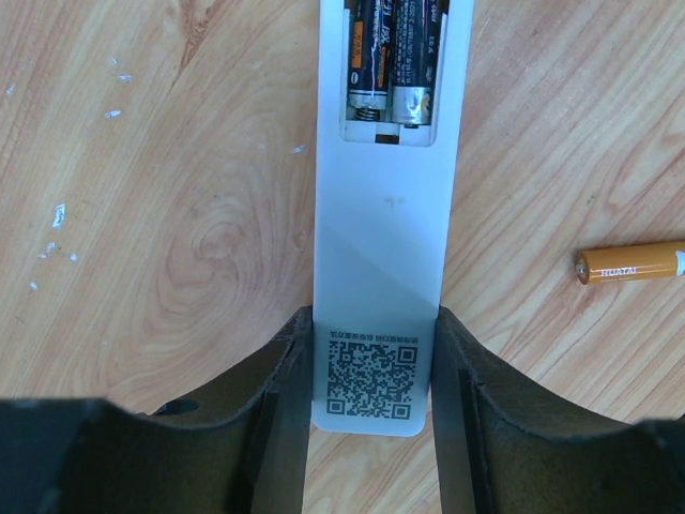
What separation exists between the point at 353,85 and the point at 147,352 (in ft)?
0.374

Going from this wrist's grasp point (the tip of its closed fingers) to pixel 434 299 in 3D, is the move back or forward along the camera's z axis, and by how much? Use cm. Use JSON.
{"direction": "back", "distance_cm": 2.4}

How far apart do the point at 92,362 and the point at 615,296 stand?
178 mm

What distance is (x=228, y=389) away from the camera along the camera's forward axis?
8.4 cm

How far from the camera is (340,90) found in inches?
4.40

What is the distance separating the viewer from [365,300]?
0.127m

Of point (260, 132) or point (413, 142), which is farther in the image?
point (260, 132)

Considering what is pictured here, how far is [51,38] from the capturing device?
13.4 centimetres

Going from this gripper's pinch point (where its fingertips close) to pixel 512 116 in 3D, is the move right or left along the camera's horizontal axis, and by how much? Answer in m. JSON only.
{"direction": "right", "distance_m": 0.038}

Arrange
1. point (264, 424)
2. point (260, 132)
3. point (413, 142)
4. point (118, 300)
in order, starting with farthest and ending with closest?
1. point (118, 300)
2. point (260, 132)
3. point (413, 142)
4. point (264, 424)

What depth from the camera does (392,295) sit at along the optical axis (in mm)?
126

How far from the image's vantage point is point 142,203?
147 mm

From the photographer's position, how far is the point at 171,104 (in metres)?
0.136

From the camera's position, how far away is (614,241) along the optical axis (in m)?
0.137

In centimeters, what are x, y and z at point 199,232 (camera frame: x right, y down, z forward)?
(-4.4, -0.7, 14.8)

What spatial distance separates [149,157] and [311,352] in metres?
0.075

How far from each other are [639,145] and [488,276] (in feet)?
0.190

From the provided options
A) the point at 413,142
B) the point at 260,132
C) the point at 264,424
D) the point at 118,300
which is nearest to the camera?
the point at 264,424

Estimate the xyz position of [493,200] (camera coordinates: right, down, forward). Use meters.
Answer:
(0.046, -0.017, 0.136)

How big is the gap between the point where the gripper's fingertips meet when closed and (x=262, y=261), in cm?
3.9

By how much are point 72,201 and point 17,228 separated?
2.1cm

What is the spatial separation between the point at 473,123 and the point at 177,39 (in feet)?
0.281

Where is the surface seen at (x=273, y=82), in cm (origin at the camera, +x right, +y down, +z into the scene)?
(-1.9, -4.9, 13.2)

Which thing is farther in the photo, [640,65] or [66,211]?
[66,211]

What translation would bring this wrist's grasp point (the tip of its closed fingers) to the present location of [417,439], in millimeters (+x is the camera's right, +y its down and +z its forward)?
(17, 48, 17)

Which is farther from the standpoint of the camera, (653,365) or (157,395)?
(157,395)

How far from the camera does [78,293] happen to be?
0.158 metres
